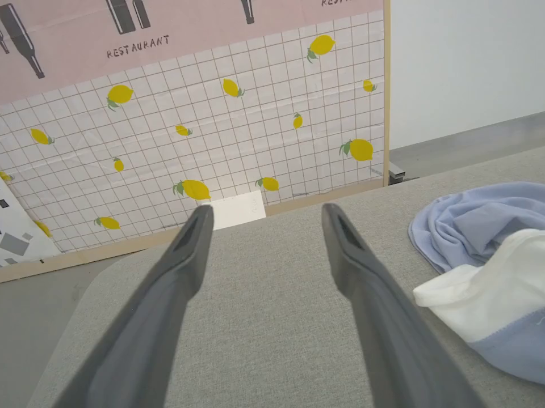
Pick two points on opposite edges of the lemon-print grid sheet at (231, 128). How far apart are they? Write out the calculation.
Real size ≈ 123.0 cm
Opposite edges: (7, 183), (383, 92)
Size in pixels = √((383 − 7)² + (183 − 92)²) = 387 px
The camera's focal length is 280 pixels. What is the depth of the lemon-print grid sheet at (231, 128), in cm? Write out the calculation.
Depth = focal length × real size / size in pixels = 280 × 123.0 / 387 = 89.0 cm
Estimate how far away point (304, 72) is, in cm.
81.1
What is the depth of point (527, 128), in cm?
119.4
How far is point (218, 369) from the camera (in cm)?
26.8
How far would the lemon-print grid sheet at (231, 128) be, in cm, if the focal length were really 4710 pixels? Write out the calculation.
Depth = focal length × real size / size in pixels = 4710 × 123.0 / 387 = 1497.0 cm
